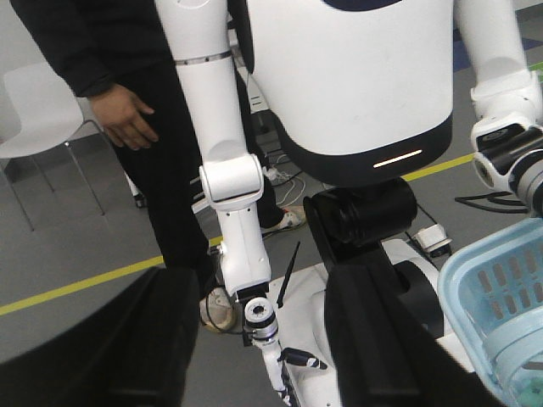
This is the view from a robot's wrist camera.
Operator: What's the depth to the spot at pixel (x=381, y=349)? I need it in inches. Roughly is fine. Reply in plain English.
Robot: The photo places the spot at pixel (x=381, y=349) at a depth of 3 in.
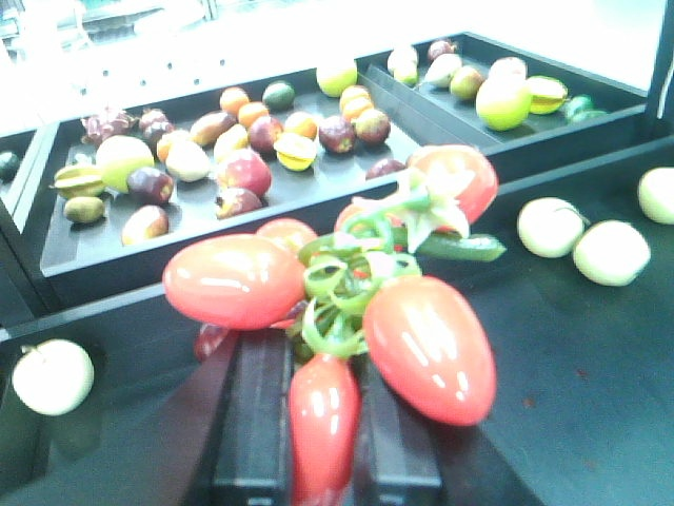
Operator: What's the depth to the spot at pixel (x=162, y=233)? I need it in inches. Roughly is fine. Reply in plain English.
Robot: The photo places the spot at pixel (x=162, y=233) at a depth of 35 in.
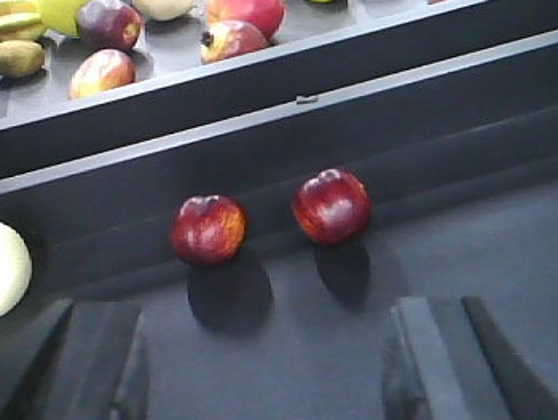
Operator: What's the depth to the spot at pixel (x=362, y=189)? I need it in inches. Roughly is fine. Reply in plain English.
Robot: The photo places the spot at pixel (x=362, y=189) at a depth of 26 in.
